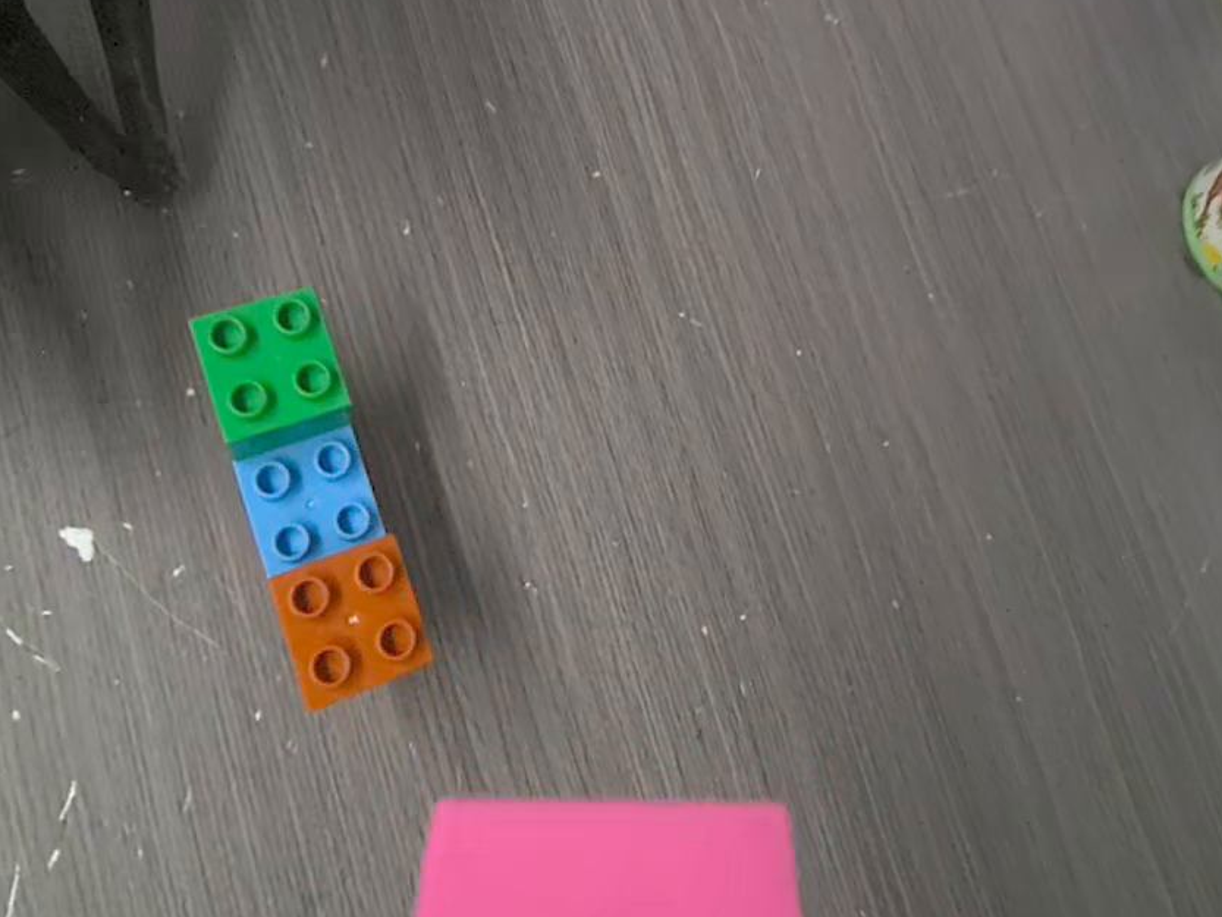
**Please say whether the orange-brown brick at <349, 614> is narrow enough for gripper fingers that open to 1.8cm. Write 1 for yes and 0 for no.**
0

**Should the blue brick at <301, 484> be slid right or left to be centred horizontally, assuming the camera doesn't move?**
right

